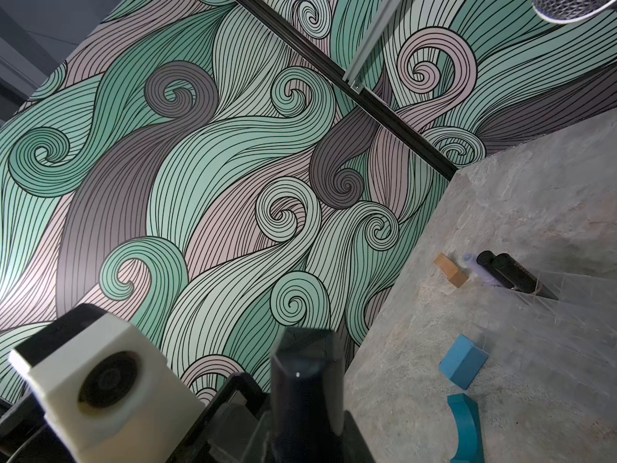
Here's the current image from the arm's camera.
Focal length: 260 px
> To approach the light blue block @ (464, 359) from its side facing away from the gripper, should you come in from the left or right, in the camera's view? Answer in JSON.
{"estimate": "right"}
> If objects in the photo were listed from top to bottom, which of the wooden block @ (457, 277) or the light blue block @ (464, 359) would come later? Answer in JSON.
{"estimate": "the light blue block"}
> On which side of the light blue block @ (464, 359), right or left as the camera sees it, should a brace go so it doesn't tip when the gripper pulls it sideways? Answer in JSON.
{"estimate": "left"}
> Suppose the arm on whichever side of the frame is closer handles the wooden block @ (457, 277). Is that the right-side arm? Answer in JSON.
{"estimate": "yes"}
